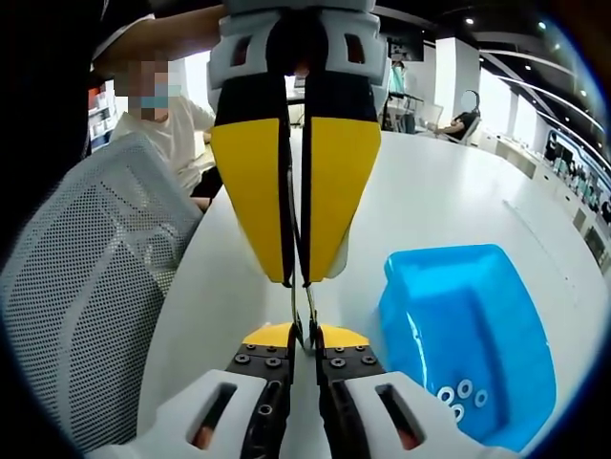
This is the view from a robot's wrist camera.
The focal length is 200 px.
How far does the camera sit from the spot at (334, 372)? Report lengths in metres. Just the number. 0.062
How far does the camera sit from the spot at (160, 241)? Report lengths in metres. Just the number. 0.194
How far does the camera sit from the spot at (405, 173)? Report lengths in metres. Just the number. 0.340
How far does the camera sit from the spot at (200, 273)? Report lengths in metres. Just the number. 0.177
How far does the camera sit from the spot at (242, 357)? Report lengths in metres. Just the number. 0.068
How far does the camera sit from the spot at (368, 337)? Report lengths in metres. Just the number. 0.129
